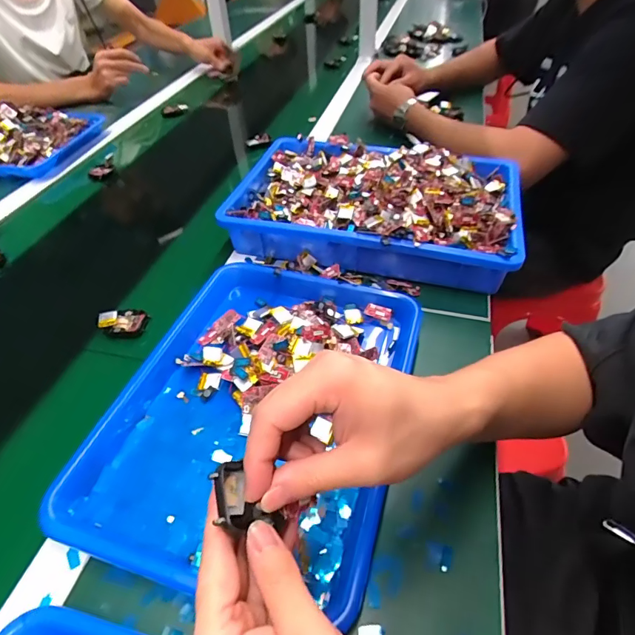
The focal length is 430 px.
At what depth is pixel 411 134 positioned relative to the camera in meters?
0.780

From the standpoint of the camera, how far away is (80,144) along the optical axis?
796 mm

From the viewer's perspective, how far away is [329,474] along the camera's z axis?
0.224 m

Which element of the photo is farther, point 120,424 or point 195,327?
point 195,327

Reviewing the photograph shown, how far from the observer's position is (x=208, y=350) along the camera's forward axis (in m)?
0.437

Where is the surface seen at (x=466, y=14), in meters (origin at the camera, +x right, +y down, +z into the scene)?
(0.521, -1.058, 1.488)

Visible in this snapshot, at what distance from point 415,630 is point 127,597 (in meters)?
0.204

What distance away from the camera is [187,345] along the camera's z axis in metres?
0.459

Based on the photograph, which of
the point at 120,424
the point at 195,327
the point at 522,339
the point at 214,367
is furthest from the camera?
the point at 522,339

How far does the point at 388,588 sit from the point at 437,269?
327 mm

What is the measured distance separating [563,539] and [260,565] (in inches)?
14.51

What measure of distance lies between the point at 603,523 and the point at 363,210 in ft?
1.422

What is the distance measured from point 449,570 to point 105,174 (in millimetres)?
781

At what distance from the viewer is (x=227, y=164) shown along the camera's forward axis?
52.78 inches

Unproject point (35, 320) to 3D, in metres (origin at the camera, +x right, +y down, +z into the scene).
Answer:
(-0.679, 0.006, 1.026)

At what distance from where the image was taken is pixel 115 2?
1.114m

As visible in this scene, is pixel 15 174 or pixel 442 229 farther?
pixel 15 174

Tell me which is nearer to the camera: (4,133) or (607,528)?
(607,528)

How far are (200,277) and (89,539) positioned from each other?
129.9 cm

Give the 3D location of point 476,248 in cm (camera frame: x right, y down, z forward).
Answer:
(18.3, -8.0, 49.2)

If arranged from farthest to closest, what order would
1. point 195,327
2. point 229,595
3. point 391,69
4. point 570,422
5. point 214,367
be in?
point 391,69, point 195,327, point 214,367, point 570,422, point 229,595

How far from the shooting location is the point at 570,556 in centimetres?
40.9

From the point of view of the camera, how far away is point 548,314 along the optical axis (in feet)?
3.239
